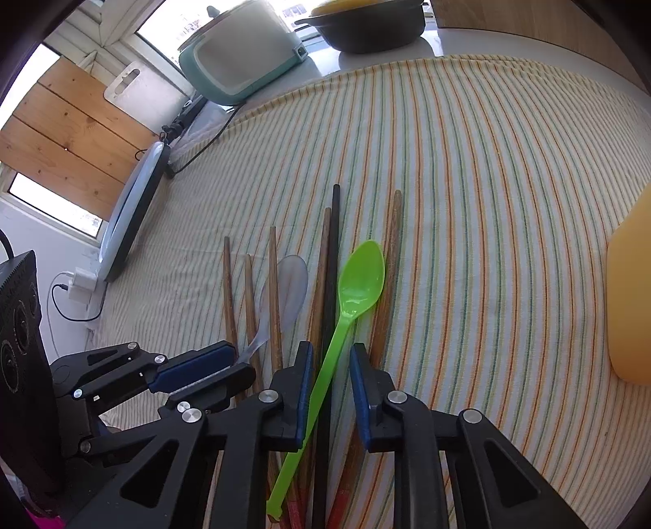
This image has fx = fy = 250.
### For this image, is the green spoon at x=358, y=285 less than 2.7 inches away from the camera?
nope

### How far from the camera would you say the surface at x=190, y=315 is? [inches]
7.5 inches

### Quick one: the surface at x=169, y=351 or the surface at x=481, y=407, which is farther out from the camera?
the surface at x=169, y=351

### Which one is deeper in the image, the surface at x=476, y=436 or the surface at x=502, y=388?
the surface at x=502, y=388

### does the surface at x=425, y=158 sit further than 10 inches away from the lens
nope

### Could you check if the surface at x=389, y=182 is closer to the camera than 4 inches?
nope

### Please compute the straight-line distance between the surface at x=190, y=315 and the green spoon at x=358, y=285. [inches]
5.8 inches

### What distance is there between the surface at x=389, y=182 and the surface at x=425, y=158? [inches]
1.2 inches

